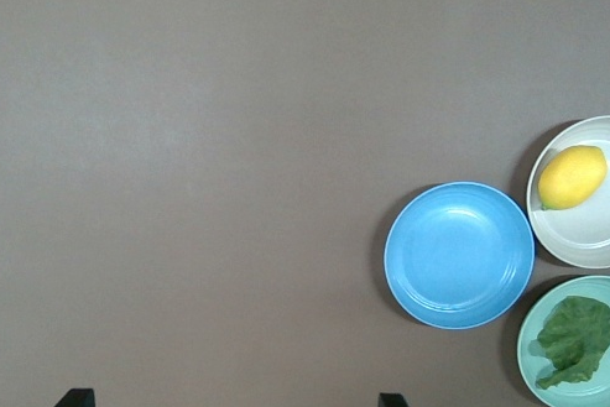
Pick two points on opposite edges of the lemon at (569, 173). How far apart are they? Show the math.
Real size ≈ 6.6 cm
Opposite edges: (559, 152), (583, 201)
Size in pixels = √((583 − 559)² + (201 − 152)²) = 55 px
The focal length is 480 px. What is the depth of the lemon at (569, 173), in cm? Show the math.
Depth = focal length × real size / size in pixels = 480 × 6.6 / 55 = 57.6 cm
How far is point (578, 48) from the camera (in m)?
0.612
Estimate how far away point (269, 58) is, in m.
0.621
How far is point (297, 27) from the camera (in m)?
0.615
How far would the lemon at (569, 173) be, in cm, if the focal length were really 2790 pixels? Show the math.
Depth = focal length × real size / size in pixels = 2790 × 6.6 / 55 = 334.8 cm
